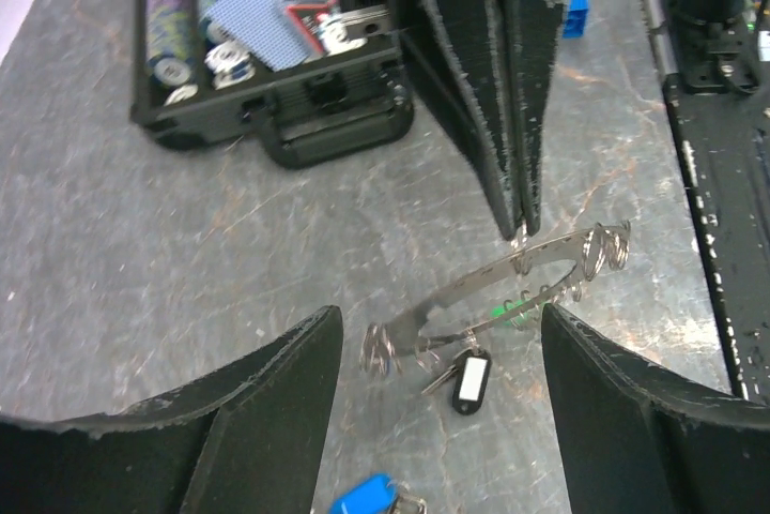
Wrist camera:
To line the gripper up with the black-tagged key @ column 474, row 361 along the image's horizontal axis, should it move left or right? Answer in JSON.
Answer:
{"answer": "right"}
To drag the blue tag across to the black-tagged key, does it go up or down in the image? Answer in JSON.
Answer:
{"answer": "up"}
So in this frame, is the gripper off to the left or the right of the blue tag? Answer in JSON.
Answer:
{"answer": "right"}
